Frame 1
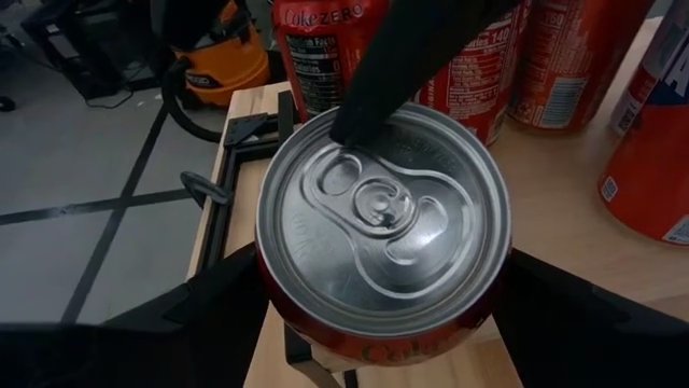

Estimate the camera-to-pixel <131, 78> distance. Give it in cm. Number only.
237.1
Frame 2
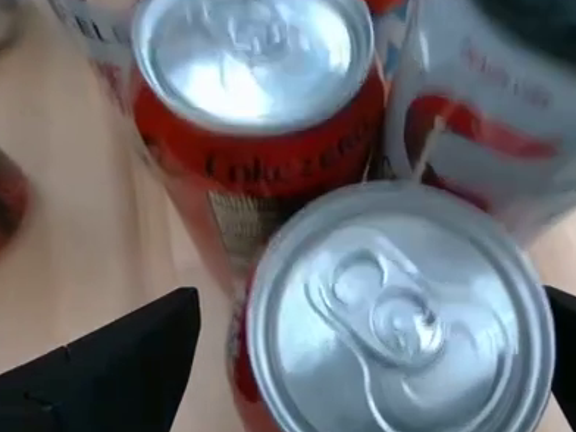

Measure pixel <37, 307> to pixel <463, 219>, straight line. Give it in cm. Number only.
18.7
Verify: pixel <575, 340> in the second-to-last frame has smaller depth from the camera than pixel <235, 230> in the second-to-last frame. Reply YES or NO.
YES
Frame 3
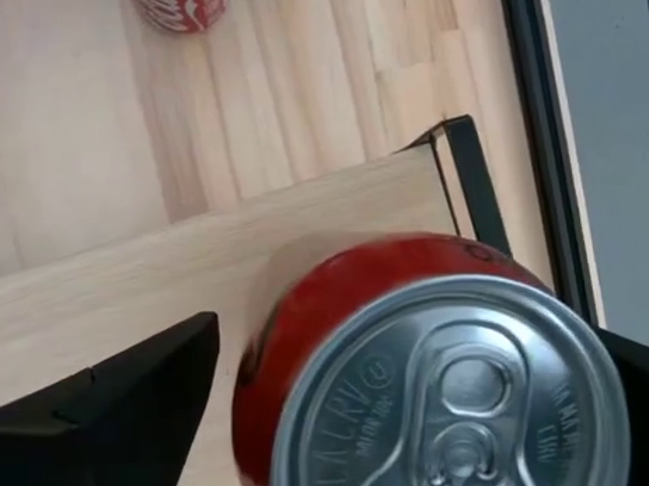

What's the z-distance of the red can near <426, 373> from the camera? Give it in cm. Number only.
7.0
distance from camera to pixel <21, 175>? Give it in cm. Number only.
30.2
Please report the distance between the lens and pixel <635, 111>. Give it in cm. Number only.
129.1
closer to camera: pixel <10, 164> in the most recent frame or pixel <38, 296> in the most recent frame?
pixel <38, 296> in the most recent frame
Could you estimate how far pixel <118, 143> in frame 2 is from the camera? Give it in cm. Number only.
24.4
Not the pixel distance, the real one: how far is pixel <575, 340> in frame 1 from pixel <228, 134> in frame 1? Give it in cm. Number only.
49.9
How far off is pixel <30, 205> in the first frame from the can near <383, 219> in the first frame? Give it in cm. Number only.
237.8
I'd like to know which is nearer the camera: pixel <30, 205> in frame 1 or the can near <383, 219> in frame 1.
can near <383, 219> in frame 1
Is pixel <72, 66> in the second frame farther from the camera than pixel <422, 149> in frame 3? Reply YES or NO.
YES
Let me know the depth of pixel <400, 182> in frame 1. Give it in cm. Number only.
8.6
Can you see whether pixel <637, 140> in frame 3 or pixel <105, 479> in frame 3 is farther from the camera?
pixel <637, 140> in frame 3
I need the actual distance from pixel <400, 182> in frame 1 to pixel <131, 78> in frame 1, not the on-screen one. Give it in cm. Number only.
284.8
